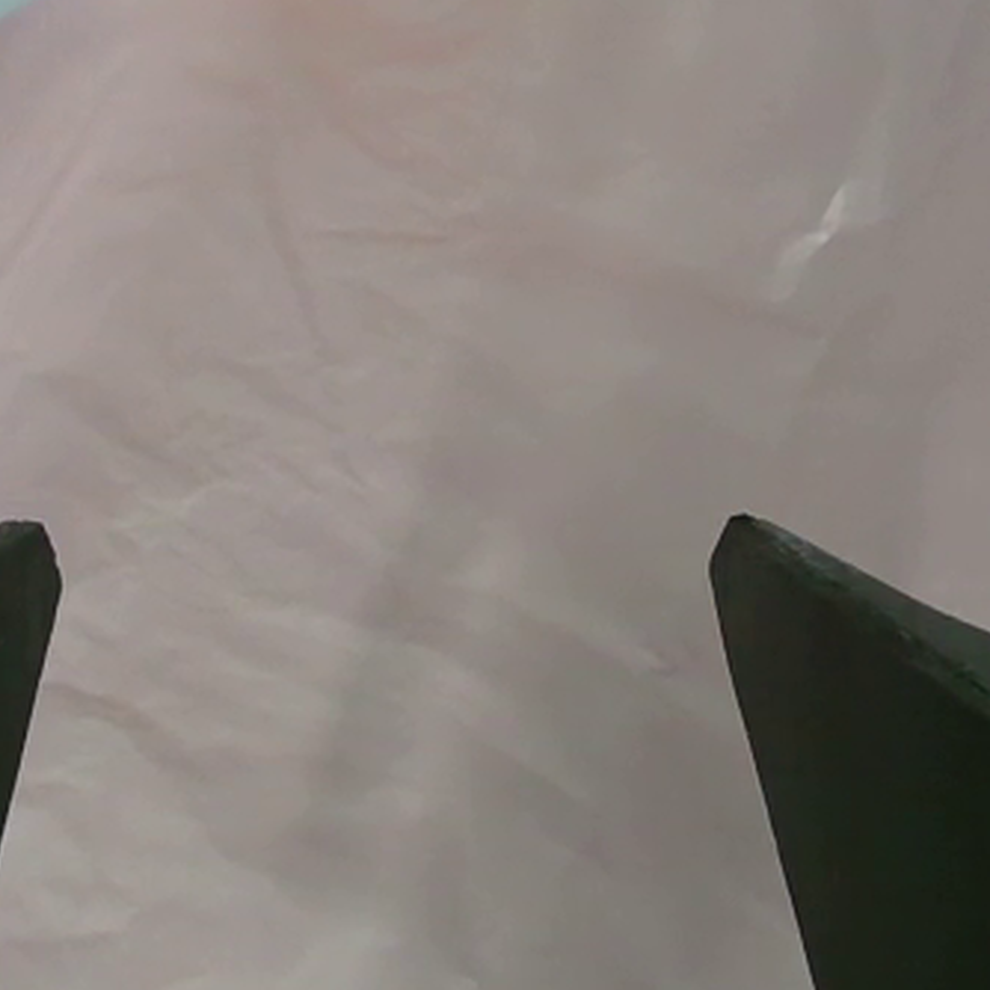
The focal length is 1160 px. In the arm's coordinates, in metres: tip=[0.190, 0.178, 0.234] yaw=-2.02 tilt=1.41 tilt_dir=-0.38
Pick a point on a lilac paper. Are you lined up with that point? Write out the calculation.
Lilac paper: pixel (549, 170)
Going straight down, the gripper lands at: (699, 799)
Error right in the image ≈ -0.024 m
Error up in the image ≈ 0.229 m
Image right, in the arm's axes = (cos(yaw), sin(yaw)) = (cos(-2.02), sin(-2.02)) = (-0.434, -0.901)
Image up, in the arm's axes = (-sin(yaw), cos(yaw)) = (0.901, -0.434)
Move = error right × image right + error up × image up = -0.024 × (-0.434, -0.901) + 0.229 × (0.901, -0.434) = (0.217, -0.078) m
New position = tip + move = (0.190, 0.178) + (0.217, -0.078) = (0.407, 0.100) m
Length of the move = √(0.217² + (-0.078)²) = 0.231 m
Lined up (within 0.02 m)? 0.231 ≥ 0.02, so no
